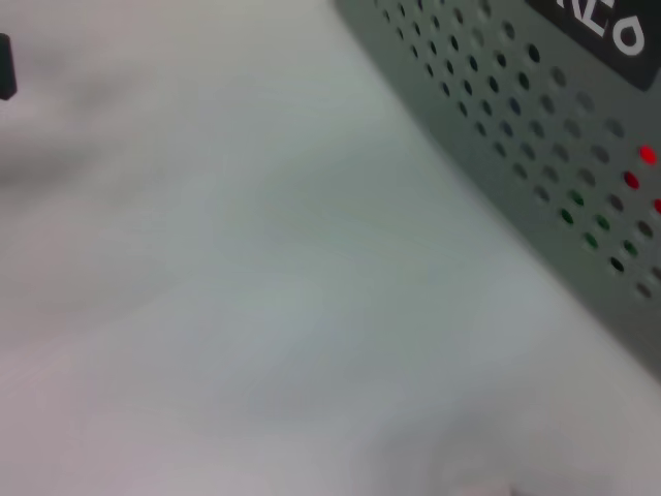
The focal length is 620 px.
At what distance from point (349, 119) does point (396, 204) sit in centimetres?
4.6

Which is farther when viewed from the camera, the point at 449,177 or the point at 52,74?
the point at 52,74

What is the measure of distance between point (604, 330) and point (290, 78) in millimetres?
164

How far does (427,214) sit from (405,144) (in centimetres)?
3.4

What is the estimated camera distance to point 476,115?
0.206 m

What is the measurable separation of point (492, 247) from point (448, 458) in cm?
7.8

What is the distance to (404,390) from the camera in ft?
0.688

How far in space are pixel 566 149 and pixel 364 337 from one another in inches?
3.59

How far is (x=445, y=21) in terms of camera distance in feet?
0.636

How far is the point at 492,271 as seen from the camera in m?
0.229

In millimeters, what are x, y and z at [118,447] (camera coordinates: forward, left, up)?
(205, 71, -64)

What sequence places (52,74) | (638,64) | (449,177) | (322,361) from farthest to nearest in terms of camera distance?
(52,74) → (449,177) → (322,361) → (638,64)

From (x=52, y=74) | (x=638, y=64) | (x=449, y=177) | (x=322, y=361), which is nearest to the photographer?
(x=638, y=64)

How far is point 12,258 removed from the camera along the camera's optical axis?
23.9 centimetres

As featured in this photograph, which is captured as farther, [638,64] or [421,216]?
[421,216]

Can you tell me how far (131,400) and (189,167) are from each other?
95 millimetres

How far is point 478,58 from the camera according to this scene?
18.8 centimetres

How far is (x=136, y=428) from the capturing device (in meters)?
0.208

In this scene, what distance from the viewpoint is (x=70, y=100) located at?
27.5 centimetres

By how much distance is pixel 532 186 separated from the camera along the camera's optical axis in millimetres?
200

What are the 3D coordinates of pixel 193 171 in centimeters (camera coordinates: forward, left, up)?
(25.5, 5.8, 3.2)

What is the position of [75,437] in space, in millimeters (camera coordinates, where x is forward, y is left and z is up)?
(207, 86, -62)
